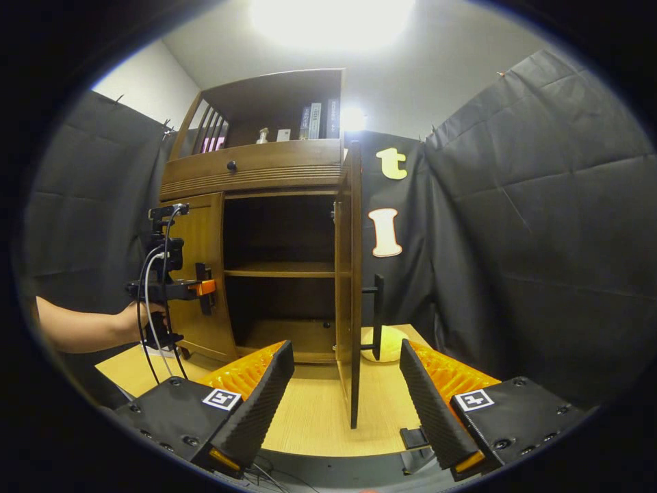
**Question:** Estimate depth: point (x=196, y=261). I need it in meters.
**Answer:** Looks like 0.509 meters.

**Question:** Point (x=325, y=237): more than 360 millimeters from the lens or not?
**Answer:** yep

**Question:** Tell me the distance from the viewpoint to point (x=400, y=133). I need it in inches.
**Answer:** I'd estimate 57.9 inches.

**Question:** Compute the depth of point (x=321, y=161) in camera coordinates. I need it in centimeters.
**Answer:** I'd estimate 52.3 centimeters.

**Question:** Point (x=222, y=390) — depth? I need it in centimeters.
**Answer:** It's 7.0 centimeters away.

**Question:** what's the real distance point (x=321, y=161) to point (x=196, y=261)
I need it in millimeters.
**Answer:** Around 435 millimeters.

